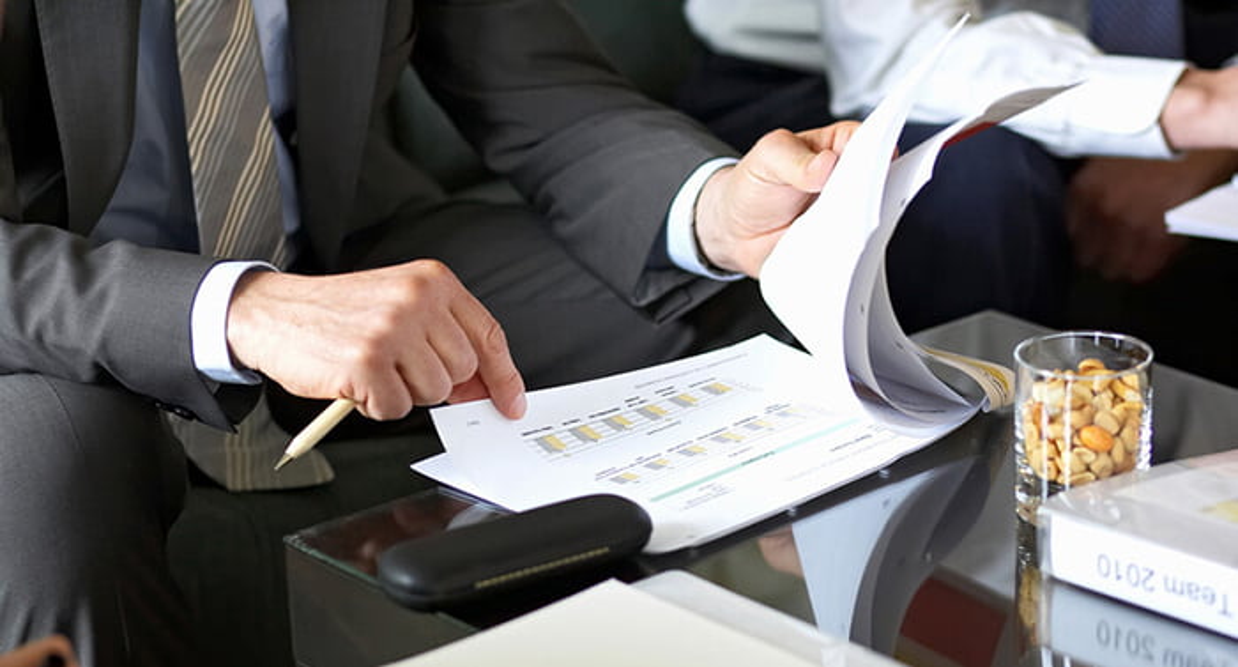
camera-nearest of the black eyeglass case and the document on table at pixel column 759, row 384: The black eyeglass case.
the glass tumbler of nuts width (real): 0.08m.
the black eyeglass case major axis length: 0.13m.
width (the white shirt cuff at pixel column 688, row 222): 0.07m.
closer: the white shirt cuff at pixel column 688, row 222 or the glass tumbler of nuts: The glass tumbler of nuts.
